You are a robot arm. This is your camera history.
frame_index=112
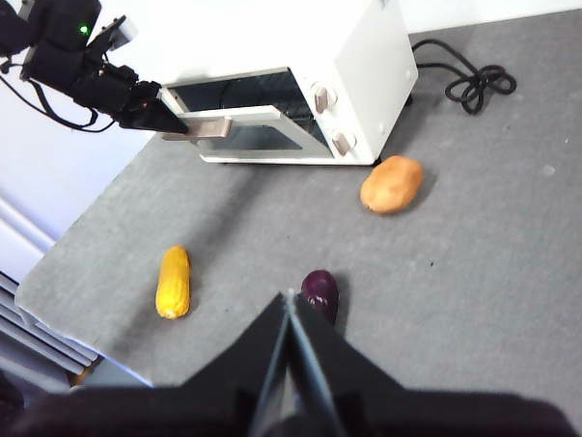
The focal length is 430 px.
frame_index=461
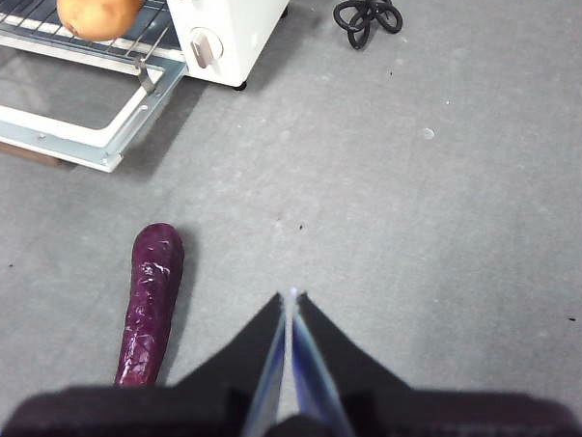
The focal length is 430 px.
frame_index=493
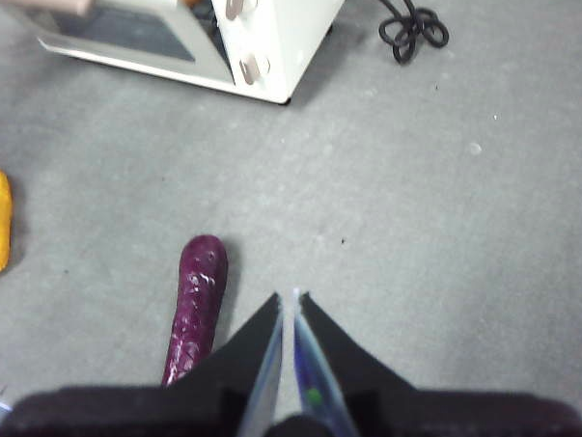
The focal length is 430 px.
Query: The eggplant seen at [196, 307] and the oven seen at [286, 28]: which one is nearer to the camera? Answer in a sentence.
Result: It's the eggplant.
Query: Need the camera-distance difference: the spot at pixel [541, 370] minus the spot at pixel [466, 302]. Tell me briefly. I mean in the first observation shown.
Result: Estimated -0.070 metres.
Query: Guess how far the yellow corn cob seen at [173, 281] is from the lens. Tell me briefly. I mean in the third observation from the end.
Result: 0.627 metres, roughly.
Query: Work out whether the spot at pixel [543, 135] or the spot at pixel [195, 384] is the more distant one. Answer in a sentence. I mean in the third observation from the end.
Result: The spot at pixel [543, 135] is further away.
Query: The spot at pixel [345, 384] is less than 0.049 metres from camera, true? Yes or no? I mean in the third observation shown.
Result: no
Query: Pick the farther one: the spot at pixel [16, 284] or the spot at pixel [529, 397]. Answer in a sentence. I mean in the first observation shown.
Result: The spot at pixel [16, 284] is farther.
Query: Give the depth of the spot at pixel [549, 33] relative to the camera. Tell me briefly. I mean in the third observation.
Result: Looks like 0.545 metres.
